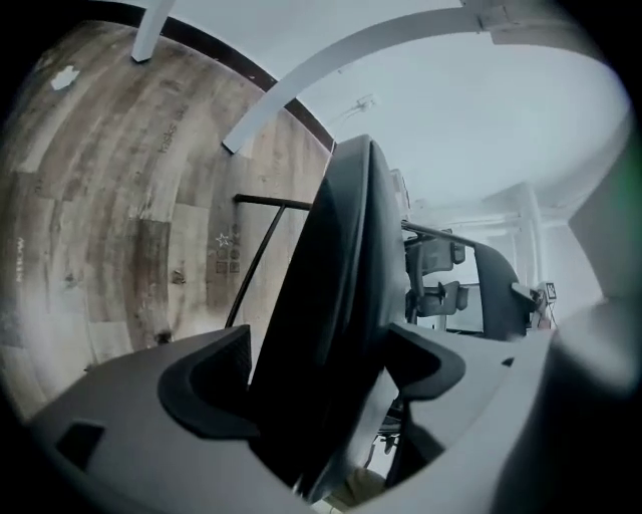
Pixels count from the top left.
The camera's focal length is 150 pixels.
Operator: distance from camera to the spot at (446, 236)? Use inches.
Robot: Maybe 13.0 inches.
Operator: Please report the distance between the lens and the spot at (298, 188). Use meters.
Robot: 0.683 meters.
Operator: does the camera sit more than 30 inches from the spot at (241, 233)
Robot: no
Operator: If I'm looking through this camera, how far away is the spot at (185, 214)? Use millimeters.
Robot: I'd say 306 millimeters.
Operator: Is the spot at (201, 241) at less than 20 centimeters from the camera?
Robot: no
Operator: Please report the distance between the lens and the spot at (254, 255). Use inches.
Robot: Roughly 18.8 inches.
